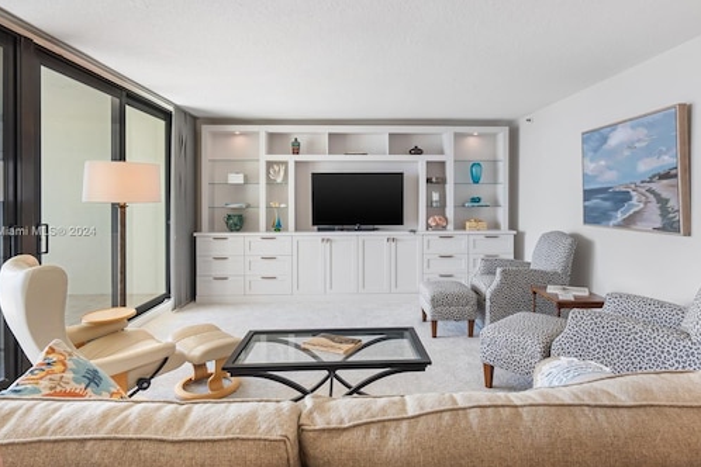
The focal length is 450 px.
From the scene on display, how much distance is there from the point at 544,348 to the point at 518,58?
6.76ft

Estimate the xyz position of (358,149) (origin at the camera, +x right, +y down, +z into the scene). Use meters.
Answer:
(0.11, -1.12, 5.93)

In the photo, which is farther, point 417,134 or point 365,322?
point 417,134

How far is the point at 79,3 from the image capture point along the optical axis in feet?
8.03

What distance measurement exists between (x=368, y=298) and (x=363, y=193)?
135 centimetres

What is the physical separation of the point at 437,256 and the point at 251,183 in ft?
8.55

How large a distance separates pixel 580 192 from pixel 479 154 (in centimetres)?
197

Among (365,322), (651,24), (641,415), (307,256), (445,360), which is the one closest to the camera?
(641,415)

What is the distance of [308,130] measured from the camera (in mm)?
5600

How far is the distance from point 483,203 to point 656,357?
396 centimetres

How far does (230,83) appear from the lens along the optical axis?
13.0 ft

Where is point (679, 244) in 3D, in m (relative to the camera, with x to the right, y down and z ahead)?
(2.22, 0.07, 2.92)

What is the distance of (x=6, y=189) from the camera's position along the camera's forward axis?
282 centimetres

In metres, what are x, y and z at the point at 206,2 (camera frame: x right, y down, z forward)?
(-0.76, -1.22, 2.37)

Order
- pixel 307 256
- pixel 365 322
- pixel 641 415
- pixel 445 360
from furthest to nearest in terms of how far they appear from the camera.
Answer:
pixel 307 256
pixel 365 322
pixel 445 360
pixel 641 415

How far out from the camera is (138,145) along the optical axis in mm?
4628

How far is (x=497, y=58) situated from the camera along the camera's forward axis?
322 centimetres

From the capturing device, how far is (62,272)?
2.12 metres

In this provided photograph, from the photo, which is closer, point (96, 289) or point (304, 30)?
point (304, 30)

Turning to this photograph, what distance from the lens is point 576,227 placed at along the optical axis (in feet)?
14.1

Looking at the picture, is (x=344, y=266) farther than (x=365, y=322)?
Yes

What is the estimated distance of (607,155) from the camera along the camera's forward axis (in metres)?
3.60

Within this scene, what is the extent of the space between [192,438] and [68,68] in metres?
3.48
